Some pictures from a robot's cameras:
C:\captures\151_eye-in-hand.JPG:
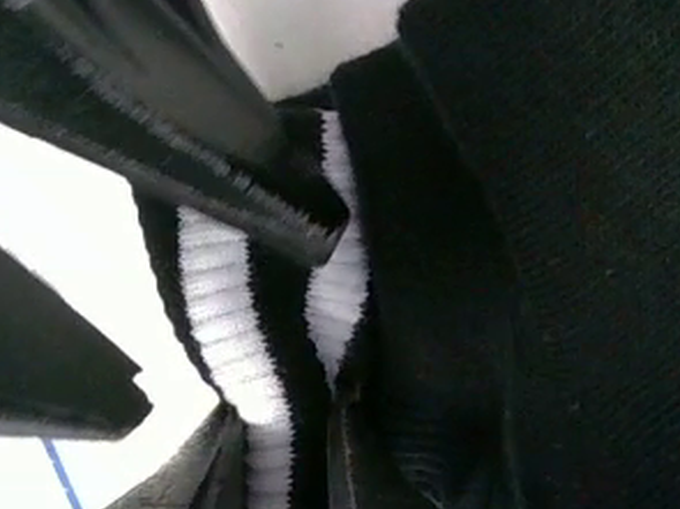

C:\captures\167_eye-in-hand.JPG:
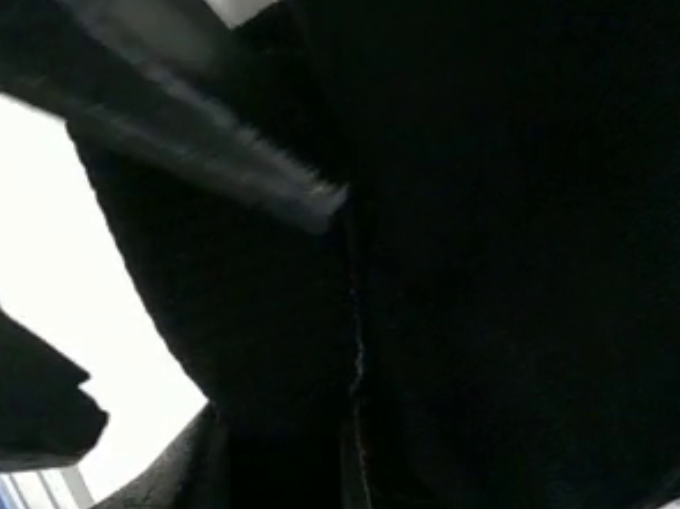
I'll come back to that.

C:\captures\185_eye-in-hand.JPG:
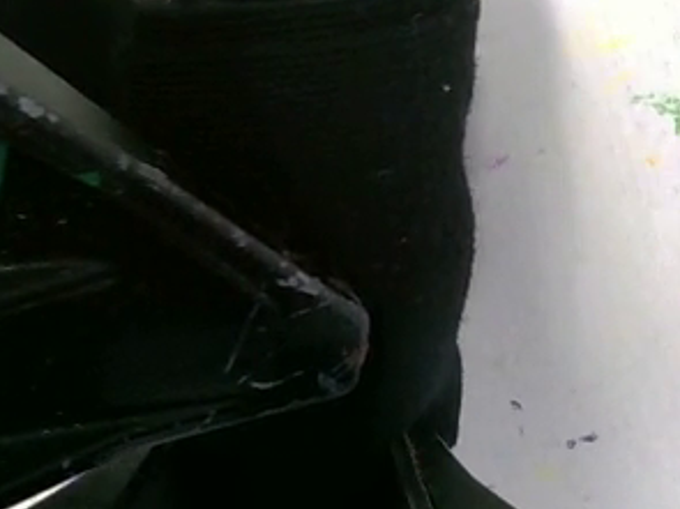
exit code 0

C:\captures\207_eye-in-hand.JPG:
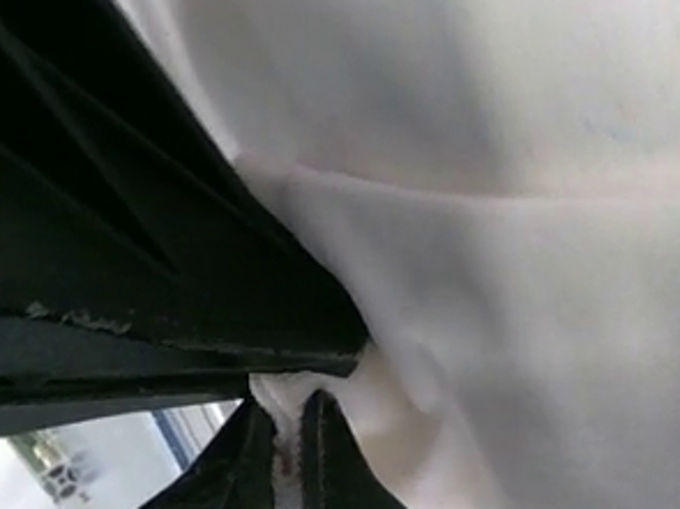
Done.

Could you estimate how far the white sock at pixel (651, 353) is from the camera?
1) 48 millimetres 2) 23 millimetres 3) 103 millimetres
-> 3
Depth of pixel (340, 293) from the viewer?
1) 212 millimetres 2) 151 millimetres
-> 2
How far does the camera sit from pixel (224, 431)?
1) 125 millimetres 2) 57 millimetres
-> 1
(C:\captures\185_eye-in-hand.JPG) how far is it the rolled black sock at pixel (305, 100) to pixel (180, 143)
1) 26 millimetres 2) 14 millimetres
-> 2
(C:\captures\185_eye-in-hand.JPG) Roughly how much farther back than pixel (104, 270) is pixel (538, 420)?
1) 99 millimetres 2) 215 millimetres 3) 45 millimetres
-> 1
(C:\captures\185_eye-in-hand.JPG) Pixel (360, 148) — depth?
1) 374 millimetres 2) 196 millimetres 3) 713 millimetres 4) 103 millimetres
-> 4
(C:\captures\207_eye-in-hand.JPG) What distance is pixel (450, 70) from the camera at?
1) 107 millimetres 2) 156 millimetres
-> 1
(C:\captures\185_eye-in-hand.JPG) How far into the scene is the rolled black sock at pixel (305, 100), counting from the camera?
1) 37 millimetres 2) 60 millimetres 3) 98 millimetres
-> 3
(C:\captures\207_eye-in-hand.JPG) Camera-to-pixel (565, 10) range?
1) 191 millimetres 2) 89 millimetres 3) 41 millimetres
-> 2
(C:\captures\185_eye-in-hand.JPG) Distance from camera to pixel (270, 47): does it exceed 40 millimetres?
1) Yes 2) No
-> 1
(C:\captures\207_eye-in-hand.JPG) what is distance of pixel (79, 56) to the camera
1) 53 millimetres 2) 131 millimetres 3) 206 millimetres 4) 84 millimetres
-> 2
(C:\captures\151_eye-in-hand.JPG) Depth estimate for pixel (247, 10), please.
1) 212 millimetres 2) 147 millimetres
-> 2
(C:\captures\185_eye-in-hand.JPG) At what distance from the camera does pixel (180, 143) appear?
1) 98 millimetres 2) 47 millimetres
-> 1
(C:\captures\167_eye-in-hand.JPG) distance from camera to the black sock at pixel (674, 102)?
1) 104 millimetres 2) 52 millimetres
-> 1
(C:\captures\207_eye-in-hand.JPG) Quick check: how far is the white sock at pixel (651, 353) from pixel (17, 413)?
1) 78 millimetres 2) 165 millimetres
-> 1
